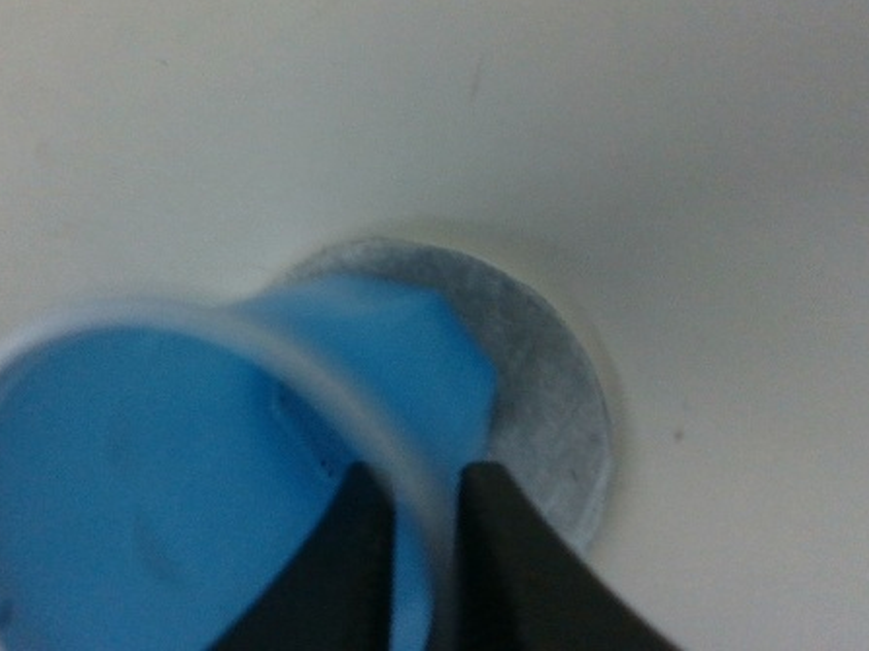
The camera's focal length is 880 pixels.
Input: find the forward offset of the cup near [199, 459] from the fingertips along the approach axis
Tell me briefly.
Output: Roughly 0.048 m.
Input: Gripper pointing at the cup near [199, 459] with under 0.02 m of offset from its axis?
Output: No.
